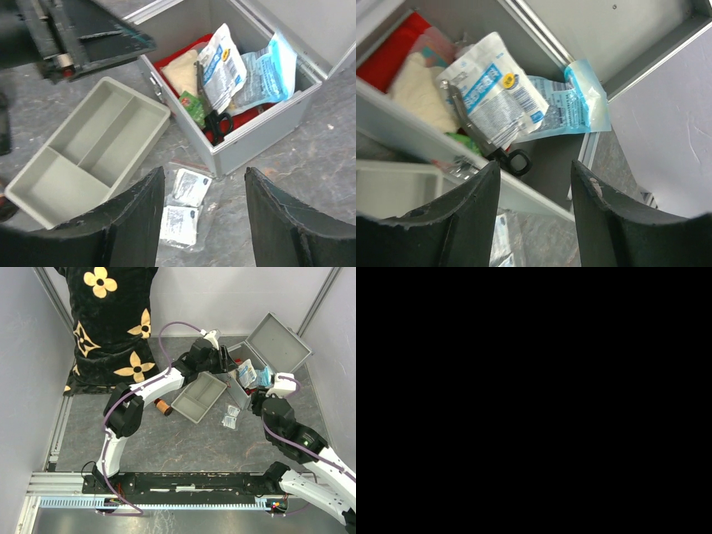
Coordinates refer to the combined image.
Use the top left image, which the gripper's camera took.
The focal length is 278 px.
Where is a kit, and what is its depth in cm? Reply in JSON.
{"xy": [270, 130], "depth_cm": 36.2}
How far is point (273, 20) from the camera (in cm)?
38.6
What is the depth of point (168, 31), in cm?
45.1
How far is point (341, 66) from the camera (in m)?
0.318
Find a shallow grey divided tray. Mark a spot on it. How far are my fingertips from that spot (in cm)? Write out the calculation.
Where the fingertips would meet: pixel (204, 172), depth ≈ 15.0 cm
Shallow grey divided tray: pixel (91, 153), depth ≈ 42.7 cm
Ahead = object depth - fingertip depth = 42.7 - 15.0 = 27.7 cm
Right of the fingertips ≈ -17.8 cm
Down from the fingertips ≈ 0.2 cm
Distance = √(ahead² + right² + down²) = √(27.7² + (-17.8)² + 0.2²) = 32.9 cm
